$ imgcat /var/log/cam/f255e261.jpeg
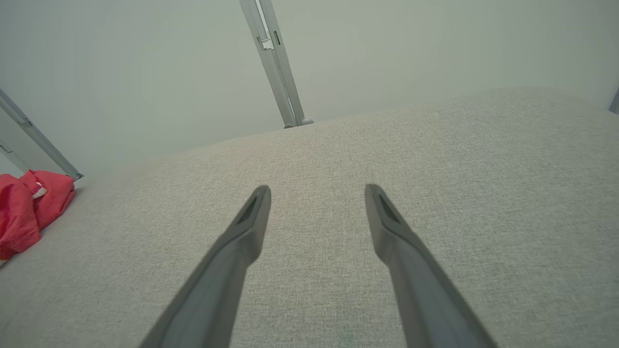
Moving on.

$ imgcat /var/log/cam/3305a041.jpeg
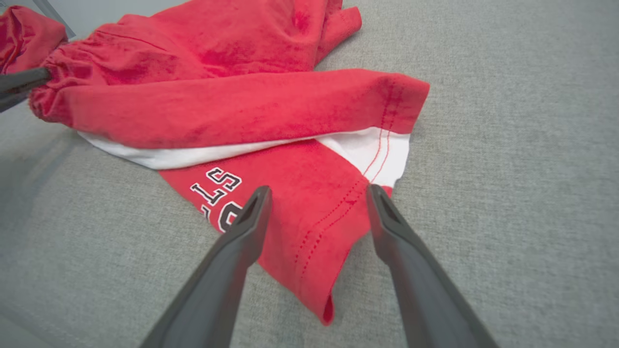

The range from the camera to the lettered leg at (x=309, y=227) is 10.6 cm.
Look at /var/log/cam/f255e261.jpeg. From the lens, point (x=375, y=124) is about 38.0 cm away.
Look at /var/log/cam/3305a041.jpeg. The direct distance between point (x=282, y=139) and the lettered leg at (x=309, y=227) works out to 5.7 cm.
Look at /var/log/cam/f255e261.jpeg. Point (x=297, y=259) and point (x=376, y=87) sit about 62.9 cm from each other.
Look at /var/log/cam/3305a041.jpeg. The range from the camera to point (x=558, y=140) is 12.8 cm.
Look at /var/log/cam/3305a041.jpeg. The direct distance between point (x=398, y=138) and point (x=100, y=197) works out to 20.8 cm.
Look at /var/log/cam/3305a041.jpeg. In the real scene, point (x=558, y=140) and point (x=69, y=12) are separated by 138.6 cm, point to point.
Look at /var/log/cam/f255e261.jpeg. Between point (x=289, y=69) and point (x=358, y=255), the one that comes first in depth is point (x=358, y=255).
